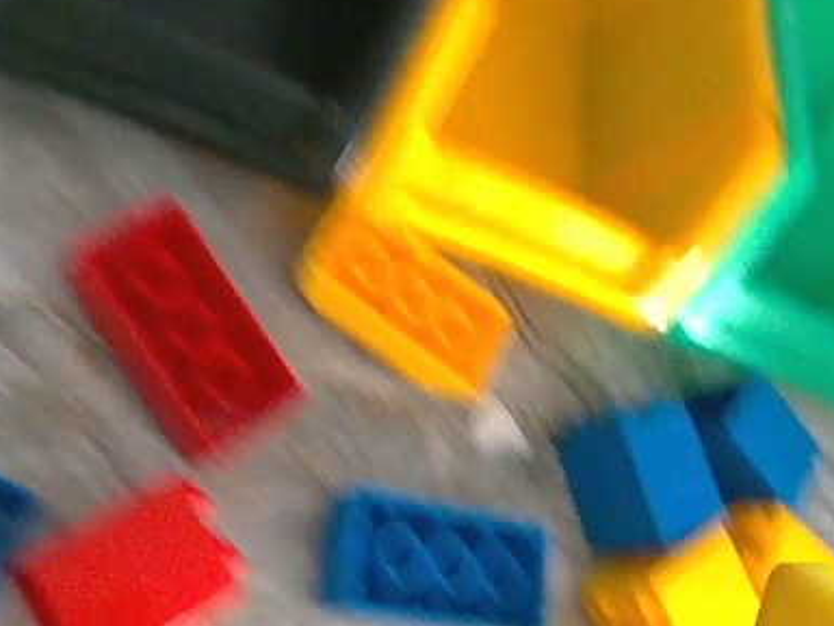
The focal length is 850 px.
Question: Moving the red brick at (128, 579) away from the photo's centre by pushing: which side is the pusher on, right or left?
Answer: right

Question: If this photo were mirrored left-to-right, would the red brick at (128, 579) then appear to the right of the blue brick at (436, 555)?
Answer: yes

